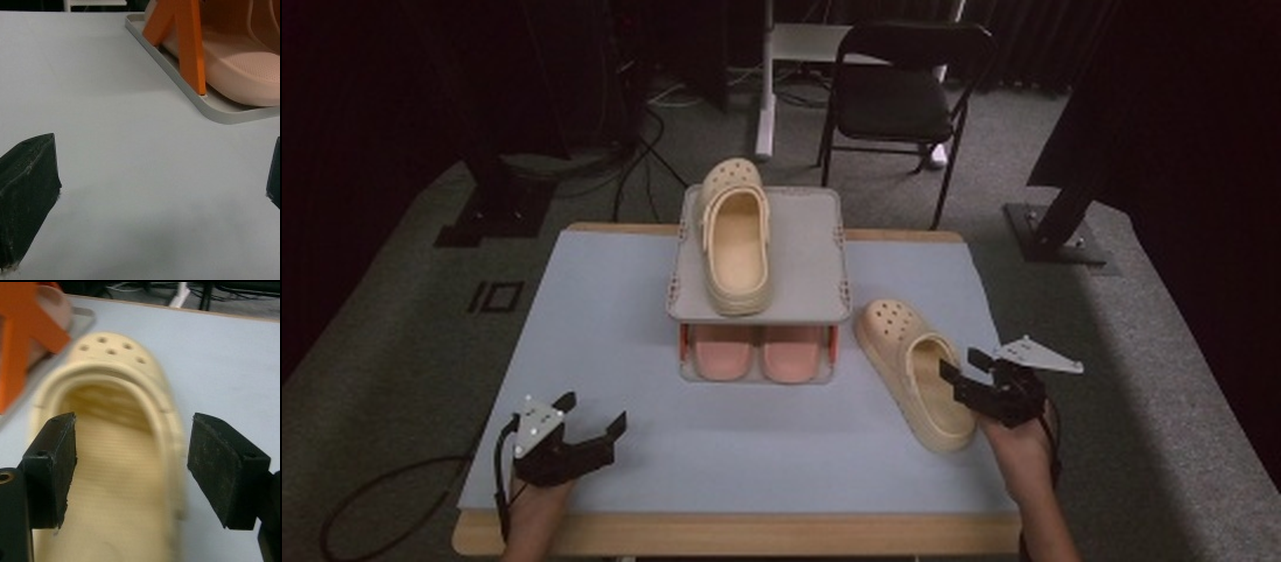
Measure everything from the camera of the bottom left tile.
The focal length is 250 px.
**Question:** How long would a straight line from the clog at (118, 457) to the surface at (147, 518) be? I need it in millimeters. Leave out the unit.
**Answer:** 50

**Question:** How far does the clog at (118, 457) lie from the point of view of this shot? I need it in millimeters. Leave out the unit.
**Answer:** 201

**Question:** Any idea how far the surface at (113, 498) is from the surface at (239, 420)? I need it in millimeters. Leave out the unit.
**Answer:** 147

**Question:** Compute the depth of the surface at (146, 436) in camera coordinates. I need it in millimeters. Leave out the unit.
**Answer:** 211

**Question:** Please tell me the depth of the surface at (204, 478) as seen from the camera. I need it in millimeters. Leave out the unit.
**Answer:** 95

